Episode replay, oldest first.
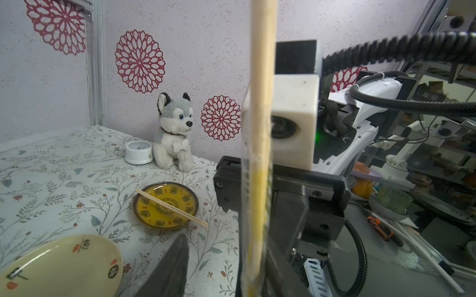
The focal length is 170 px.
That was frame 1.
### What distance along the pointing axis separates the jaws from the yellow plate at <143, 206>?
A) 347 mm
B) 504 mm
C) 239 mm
C

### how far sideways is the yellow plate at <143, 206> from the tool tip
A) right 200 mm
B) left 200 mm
B

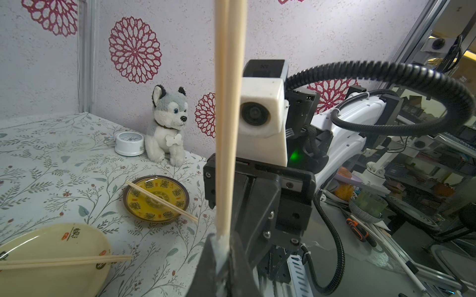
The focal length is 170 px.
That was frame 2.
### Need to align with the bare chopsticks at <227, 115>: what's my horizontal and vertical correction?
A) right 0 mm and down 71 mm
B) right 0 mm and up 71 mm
B

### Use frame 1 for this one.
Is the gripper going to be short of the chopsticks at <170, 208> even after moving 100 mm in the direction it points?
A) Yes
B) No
A

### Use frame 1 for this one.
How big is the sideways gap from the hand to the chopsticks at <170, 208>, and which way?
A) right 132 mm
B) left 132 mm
B

